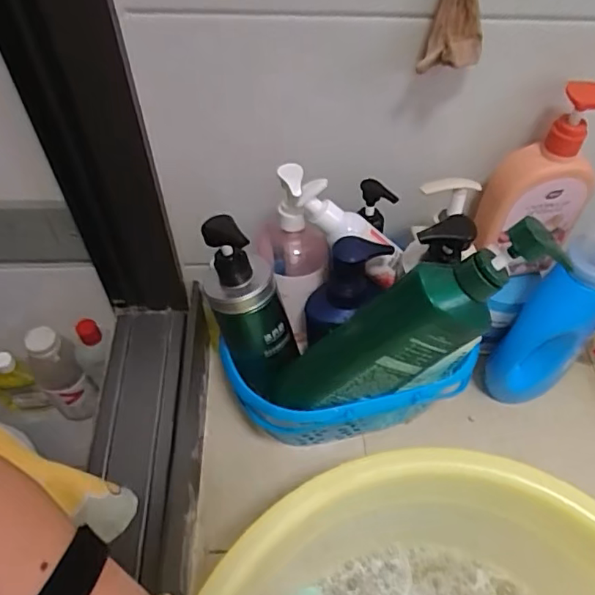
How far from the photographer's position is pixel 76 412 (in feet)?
2.75

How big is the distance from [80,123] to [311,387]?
31.0cm

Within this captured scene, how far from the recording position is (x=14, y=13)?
16.22 inches

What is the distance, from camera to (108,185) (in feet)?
1.85

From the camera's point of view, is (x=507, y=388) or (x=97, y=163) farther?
(x=507, y=388)

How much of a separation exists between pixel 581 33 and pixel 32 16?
43.0 cm

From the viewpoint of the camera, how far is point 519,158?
0.53 meters

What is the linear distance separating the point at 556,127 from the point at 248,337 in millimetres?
336

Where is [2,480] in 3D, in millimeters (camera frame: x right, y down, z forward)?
(-143, 89, 279)

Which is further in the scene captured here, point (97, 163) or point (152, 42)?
point (97, 163)

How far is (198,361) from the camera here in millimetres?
676

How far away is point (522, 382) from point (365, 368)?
230 millimetres

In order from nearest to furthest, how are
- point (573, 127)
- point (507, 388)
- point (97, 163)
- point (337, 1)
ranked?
1. point (337, 1)
2. point (573, 127)
3. point (97, 163)
4. point (507, 388)

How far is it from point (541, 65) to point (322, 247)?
0.831ft

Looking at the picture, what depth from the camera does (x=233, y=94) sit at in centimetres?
52.2

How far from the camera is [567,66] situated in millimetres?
485

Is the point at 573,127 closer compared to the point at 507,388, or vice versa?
the point at 573,127

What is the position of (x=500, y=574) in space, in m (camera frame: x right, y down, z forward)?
(0.186, 0.253, 0.503)

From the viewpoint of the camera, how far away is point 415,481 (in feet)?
1.44

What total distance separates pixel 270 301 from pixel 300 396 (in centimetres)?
9.0

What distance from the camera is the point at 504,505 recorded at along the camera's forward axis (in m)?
0.44

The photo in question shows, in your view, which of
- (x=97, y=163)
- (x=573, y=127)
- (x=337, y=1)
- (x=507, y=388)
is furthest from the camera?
(x=507, y=388)

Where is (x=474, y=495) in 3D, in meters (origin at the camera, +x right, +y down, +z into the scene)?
(0.143, 0.160, 0.443)
